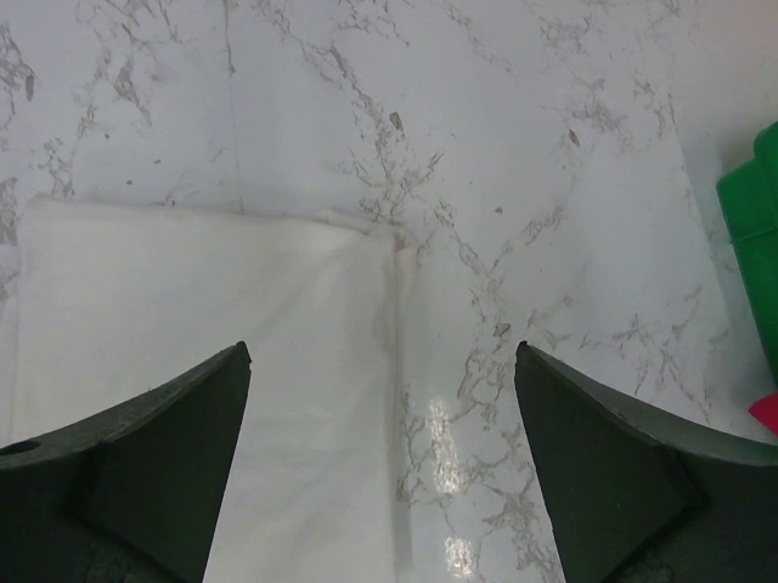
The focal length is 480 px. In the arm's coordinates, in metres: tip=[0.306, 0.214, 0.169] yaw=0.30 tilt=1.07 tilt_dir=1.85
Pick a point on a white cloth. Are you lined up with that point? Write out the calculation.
White cloth: pixel (134, 294)
Spot straight below the gripper: (374, 373)
Offset right in the picture ≈ -0.136 m
Offset up in the picture ≈ 0.044 m
Picture right, in the arm's axes = (cos(yaw), sin(yaw)) = (cos(0.30), sin(0.30)) = (0.955, 0.296)
Picture up, in the arm's axes = (-sin(yaw), cos(yaw)) = (-0.296, 0.955)
Move = offset right × picture right + offset up × picture up = -0.136 × (0.955, 0.296) + 0.044 × (-0.296, 0.955) = (-0.143, 0.002) m
Goal = tip + move = (0.306, 0.214) + (-0.143, 0.002) = (0.163, 0.216) m
Distance to move = √((-0.143)² + 0.002²) = 0.143 m
Lined up (within 0.02 m)? 0.143 ≥ 0.02, so no
